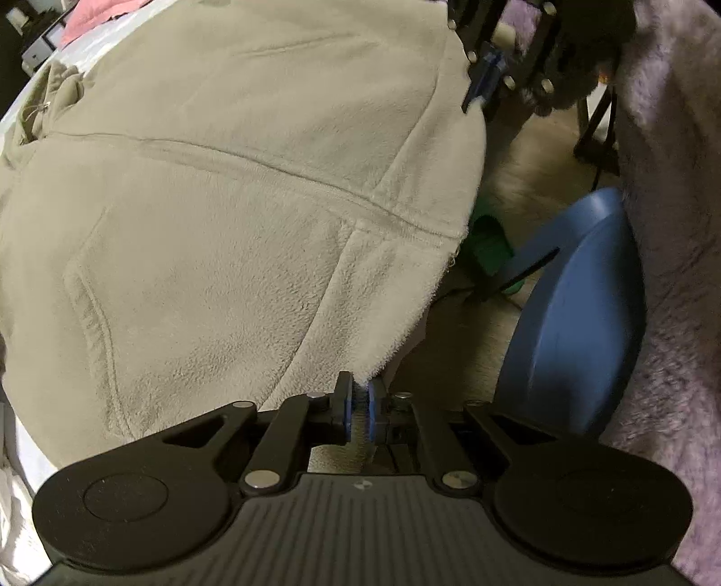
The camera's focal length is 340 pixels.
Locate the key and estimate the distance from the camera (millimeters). Not in this picture.
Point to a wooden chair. Not found.
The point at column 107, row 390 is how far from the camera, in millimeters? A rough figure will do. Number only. 142
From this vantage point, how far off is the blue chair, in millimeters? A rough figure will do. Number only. 162
